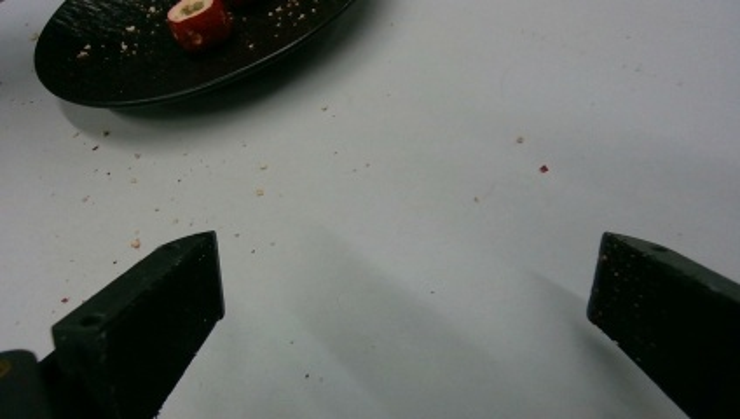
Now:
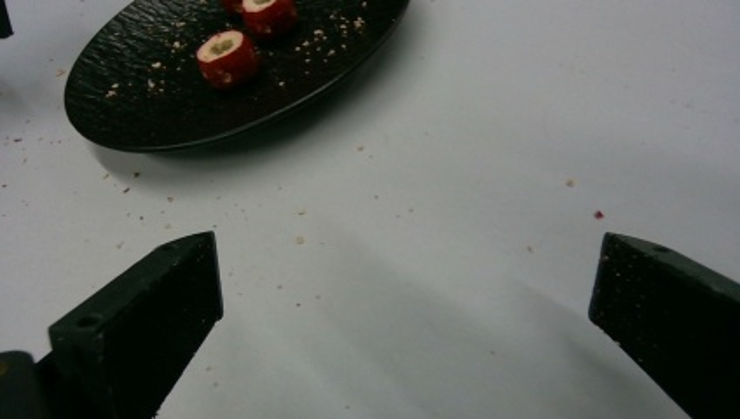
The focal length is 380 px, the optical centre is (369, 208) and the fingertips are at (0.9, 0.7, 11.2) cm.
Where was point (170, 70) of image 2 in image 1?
[144, 34]
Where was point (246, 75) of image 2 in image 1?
[218, 39]
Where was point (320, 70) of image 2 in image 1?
[289, 33]
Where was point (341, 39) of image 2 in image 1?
[312, 4]
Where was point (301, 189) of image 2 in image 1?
[265, 146]
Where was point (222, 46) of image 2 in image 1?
[193, 7]
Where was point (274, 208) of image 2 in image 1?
[238, 164]
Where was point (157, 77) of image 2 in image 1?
[131, 40]
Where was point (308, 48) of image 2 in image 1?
[280, 13]
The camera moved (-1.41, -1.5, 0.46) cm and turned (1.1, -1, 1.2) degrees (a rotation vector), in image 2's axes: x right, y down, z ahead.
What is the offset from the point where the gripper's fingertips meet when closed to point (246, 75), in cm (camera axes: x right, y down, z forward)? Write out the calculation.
In image 1: (218, 39)
Lens distortion: small
Without the rotation = (218, 39) rotated by (-1.1, 1, -1.2) degrees = (223, 52)
Disparity in x = 223 - 246 = -23 px
Pixels from centre = 223 - 369 = -146 px
Depth = (focal length * move right - pixels from centre * move ahead) / disparity = (380 * (-1.41) - (-146) * 0.46) / (-23) = (-535.8 - (-67.16)) / (-23) = -468.64 / (-23) = 20.4 cm
Right of the camera = (x - centre x) * depth / focal length = (246 - 369) * 20.4 / 380 = -6.6 cm
Down from the camera = (y - centre y) * depth / focal length = (75 - 208) * 20.4 / 380 = -7.1 cm
Offset = (right, down, depth) - fingertips = (-6.6, -7.1, 20.4) - (0.9, 0.7, 11.2) = (-7.5, -7.8, 9.2) cm
Between the fingers? no
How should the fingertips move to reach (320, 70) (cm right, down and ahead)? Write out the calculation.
In image 1: (289, 33)
Lens distortion: small
Without the rotation = (289, 33) rotated by (-1.1, 1, -1.2) degrees = (293, 44)
Disparity in x = 293 - 320 = -27 px
Pixels from centre = 293 - 369 = -76 px
Depth = (focal length * move right - pixels from centre * move ahead) / disparity = (380 * (-1.41) - (-76) * 0.46) / (-27) = (-535.8 - (-34.96)) / (-27) = -500.84 / (-27) = 18.5 cm
Right of the camera = (x - centre x) * depth / focal length = (320 - 369) * 18.5 / 380 = -2.4 cm
Down from the camera = (y - centre y) * depth / focal length = (70 - 208) * 18.5 / 380 = -6.7 cm
Offset = (right, down, depth) - fingertips = (-2.4, -6.7, 18.5) - (0.9, 0.7, 11.2) = (-3.3, -7.4, 7.3) cm
Between the fingers? no
